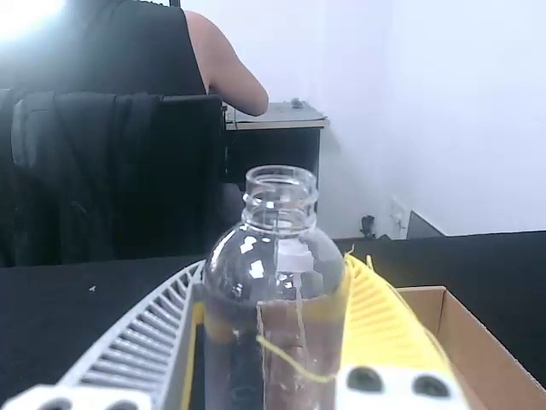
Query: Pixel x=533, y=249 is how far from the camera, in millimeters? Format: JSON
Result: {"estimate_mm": 516}
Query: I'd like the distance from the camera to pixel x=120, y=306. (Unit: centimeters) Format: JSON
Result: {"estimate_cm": 40.2}
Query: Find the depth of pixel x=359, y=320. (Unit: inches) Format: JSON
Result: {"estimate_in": 3.8}
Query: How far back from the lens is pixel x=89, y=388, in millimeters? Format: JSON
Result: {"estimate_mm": 73}
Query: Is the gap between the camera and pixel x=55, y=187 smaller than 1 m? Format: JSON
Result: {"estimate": true}
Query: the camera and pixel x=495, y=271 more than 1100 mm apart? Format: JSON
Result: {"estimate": false}
